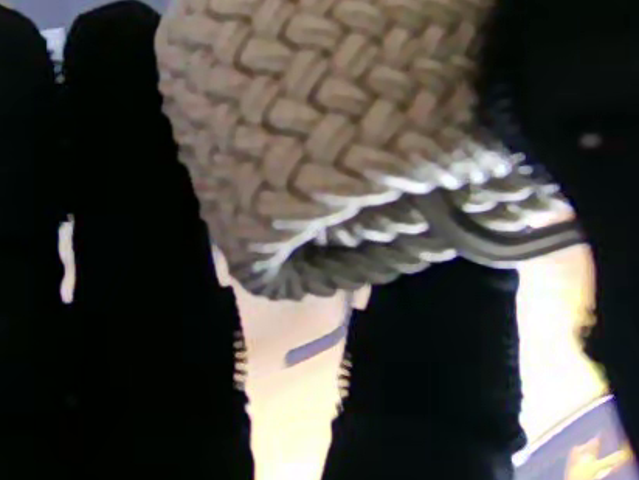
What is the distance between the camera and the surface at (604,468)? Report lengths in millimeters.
895
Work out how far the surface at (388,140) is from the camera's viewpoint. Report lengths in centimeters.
8.6
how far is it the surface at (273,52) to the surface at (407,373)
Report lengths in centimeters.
6.0
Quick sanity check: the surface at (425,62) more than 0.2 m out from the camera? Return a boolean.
false
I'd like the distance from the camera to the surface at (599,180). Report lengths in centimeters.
7.3
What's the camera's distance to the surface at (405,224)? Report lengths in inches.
3.8
